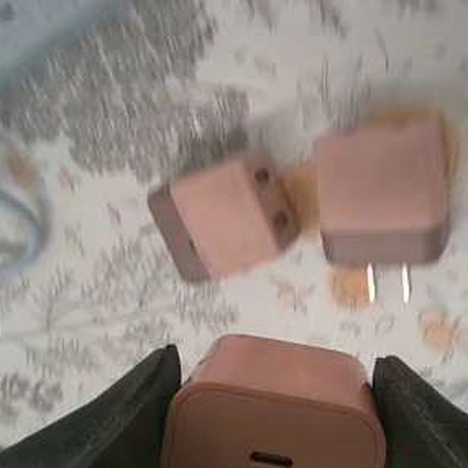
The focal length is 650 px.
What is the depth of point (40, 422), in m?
0.370
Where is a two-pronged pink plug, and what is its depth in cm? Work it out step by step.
Location: (383, 191)
Edges: (385, 110), (385, 266)
Size in pixels = 266 - 110 = 156 px
Real size ≈ 5.5 cm
Distance from the camera = focal length · real size / size in pixels = 650 · 5.5 / 156 = 22.9 cm
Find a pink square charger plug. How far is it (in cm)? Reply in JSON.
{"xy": [273, 460], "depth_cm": 11.8}
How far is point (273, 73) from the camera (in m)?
0.236
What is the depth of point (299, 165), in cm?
24.6
